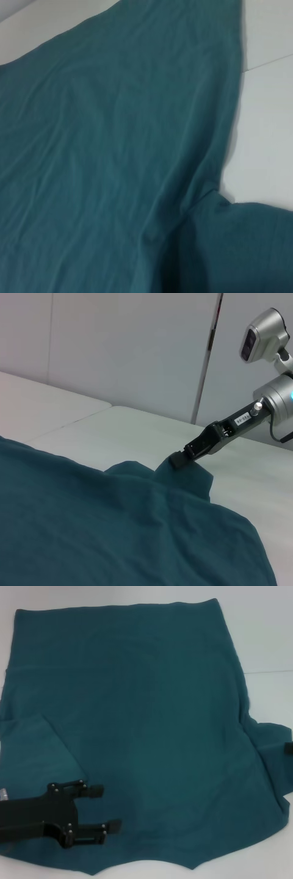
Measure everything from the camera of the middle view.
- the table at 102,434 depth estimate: 66.6 cm.
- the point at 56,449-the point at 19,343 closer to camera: The point at 56,449.
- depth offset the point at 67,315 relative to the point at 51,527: 46.2 cm.
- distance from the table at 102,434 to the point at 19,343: 40.7 cm.
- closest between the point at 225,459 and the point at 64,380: The point at 225,459.
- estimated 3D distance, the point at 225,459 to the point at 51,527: 35.8 cm.
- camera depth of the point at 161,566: 35.4 cm.
